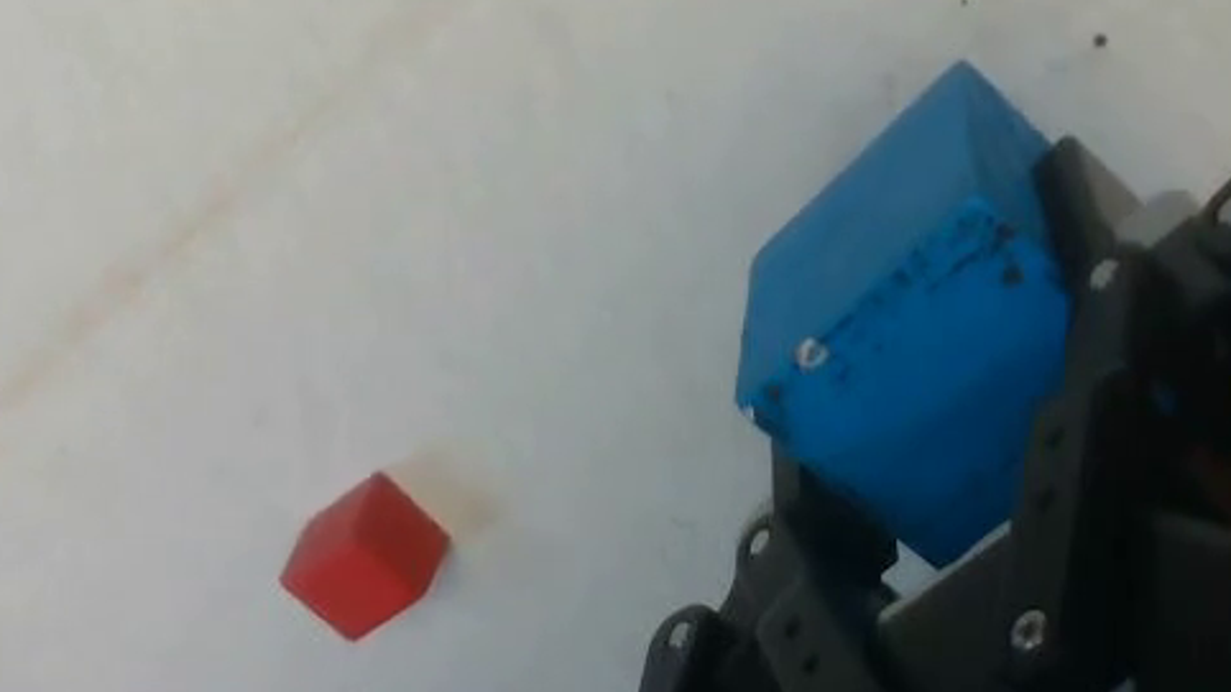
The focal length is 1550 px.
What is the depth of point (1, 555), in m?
0.469
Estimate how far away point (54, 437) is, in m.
0.440
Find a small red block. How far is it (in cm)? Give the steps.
Location: (366, 560)
Opposite edges: (316, 612), (415, 506)
Size in pixels = √((415 - 316)² + (612 - 506)²) = 145 px
True size ≈ 4.0 cm
Distance = focal length · true size / size in pixels = 1550 · 4.0 / 145 = 42.8 cm
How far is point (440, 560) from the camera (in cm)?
44.1
